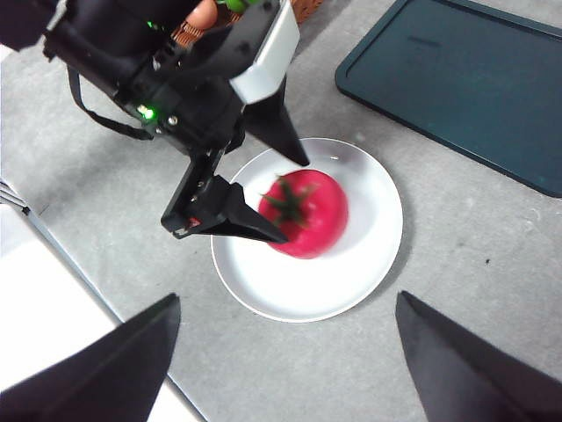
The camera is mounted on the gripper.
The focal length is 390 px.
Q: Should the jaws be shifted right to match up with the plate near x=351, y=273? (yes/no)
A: yes
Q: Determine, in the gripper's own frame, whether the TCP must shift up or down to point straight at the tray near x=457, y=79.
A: In gripper coordinates, pointing straight at the tray near x=457, y=79 requires the gripper to move up.
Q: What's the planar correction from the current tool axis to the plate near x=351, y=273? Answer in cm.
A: It's 5.7cm right and 11.0cm down in the gripper's frame.
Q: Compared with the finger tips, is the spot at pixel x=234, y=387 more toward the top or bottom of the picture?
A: The spot at pixel x=234, y=387 is closer to the bottom edge than the finger tips.
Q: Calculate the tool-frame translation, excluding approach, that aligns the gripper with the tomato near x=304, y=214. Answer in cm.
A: Go 1.3cm right and 5.1cm down.
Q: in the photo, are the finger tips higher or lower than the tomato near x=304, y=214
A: In the photo, the finger tips appear lower than the tomato near x=304, y=214.
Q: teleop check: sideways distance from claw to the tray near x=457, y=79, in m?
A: About 0.171m right.
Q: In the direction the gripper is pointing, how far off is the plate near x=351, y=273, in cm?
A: About 20.6cm.
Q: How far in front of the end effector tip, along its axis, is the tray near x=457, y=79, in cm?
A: 31.9cm more.
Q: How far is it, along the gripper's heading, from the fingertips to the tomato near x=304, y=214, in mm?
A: Looks like 203mm.
